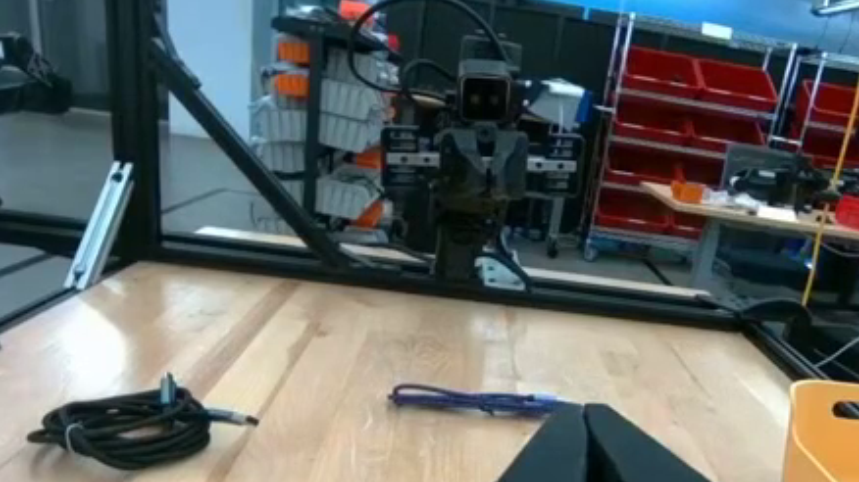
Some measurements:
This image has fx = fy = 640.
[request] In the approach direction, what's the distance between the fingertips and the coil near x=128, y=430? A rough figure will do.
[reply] Along where the gripper points, the separation between its tips and the coil near x=128, y=430 is 22 centimeters.
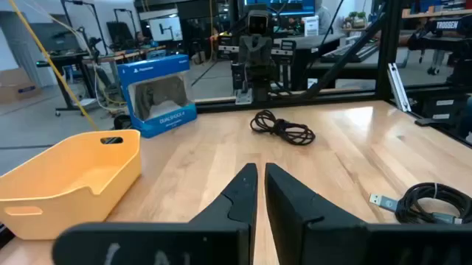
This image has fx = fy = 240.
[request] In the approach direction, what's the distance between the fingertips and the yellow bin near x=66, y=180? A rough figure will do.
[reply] Along where the gripper points, the separation between its tips and the yellow bin near x=66, y=180 is 27 centimeters.
